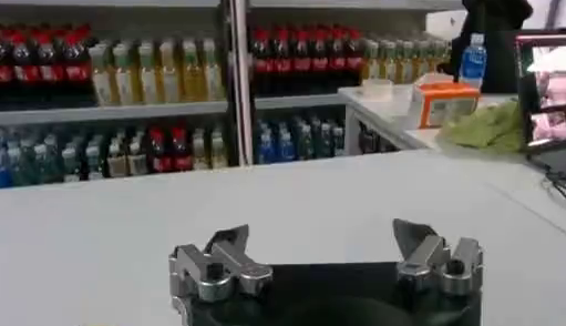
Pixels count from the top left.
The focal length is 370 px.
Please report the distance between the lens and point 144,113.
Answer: 1.30 m
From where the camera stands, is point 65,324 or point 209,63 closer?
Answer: point 65,324
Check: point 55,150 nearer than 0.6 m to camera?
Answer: no
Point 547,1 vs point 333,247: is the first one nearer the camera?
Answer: no
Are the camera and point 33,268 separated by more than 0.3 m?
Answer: yes
